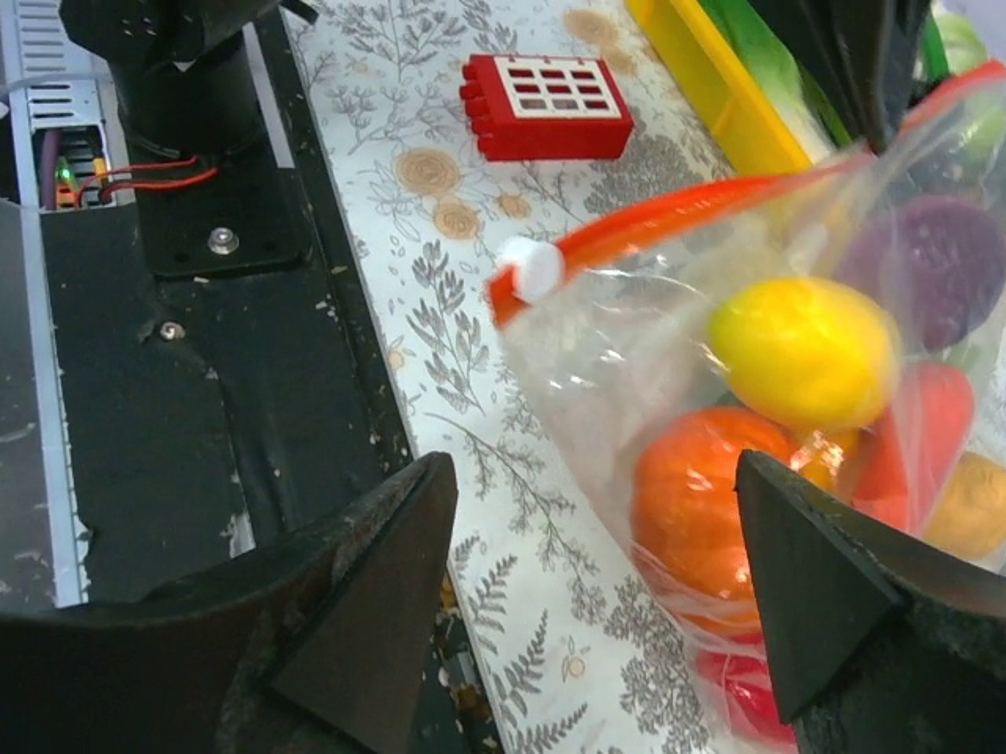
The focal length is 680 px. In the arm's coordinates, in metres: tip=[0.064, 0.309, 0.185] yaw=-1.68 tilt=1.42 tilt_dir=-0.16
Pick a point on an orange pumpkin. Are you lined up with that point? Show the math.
Orange pumpkin: at (690, 558)
Going straight down, the gripper lands at: (487, 630)
Gap right in the image ≈ 0.047 m
Gap up in the image ≈ 0.001 m
Image right, in the arm's axes = (cos(yaw), sin(yaw)) = (cos(-1.68), sin(-1.68)) = (-0.109, -0.994)
Image up, in the arm's axes = (-sin(yaw), cos(yaw)) = (0.994, -0.109)
Move = gap right × image right + gap up × image up = 0.047 × (-0.109, -0.994) + 0.001 × (0.994, -0.109) = (-0.004, -0.047) m
Target = tip + move = (0.064, 0.309) + (-0.004, -0.047) = (0.060, 0.262) m
Length of the move = √((-0.004)² + (-0.047)²) = 0.047 m
Lined up (within 0.02 m)? 0.047 ≥ 0.02, so no
